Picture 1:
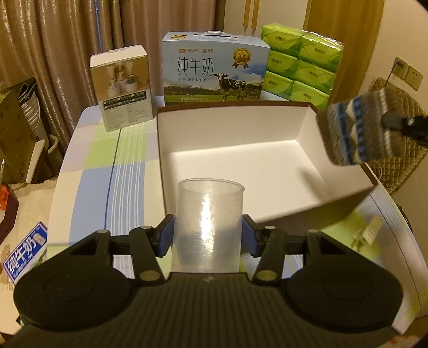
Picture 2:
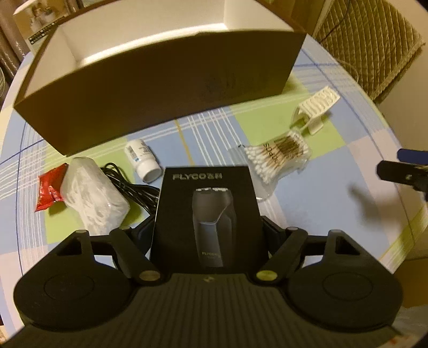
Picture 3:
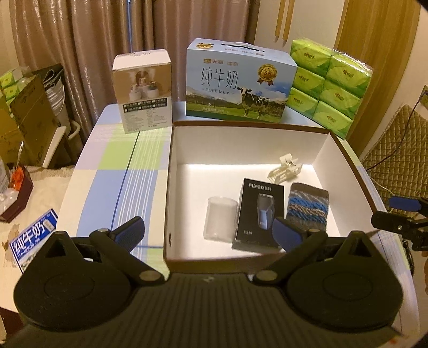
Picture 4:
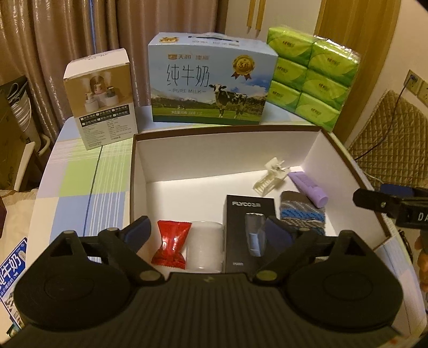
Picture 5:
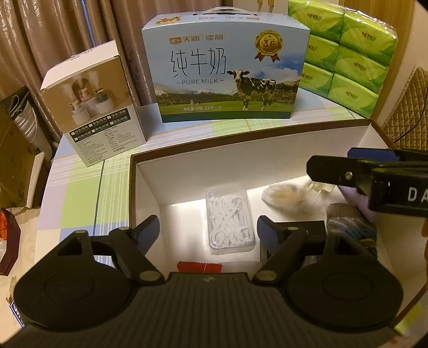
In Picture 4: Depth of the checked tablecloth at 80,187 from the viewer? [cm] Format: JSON {"answer_cm": 33.9}
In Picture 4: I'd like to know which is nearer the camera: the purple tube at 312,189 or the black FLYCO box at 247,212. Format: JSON {"answer": "black FLYCO box"}
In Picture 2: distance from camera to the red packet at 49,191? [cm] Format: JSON {"answer_cm": 18.6}
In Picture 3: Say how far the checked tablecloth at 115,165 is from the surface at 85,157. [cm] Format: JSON {"answer_cm": 9.8}
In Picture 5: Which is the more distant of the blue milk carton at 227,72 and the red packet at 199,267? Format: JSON {"answer": "blue milk carton"}
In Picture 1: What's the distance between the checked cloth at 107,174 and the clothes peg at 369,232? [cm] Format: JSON {"answer_cm": 53.9}
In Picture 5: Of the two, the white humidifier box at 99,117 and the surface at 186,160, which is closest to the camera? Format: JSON {"answer": "surface at 186,160"}
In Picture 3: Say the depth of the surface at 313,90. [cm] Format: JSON {"answer_cm": 54.5}
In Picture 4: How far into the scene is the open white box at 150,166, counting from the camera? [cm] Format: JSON {"answer_cm": 33.2}
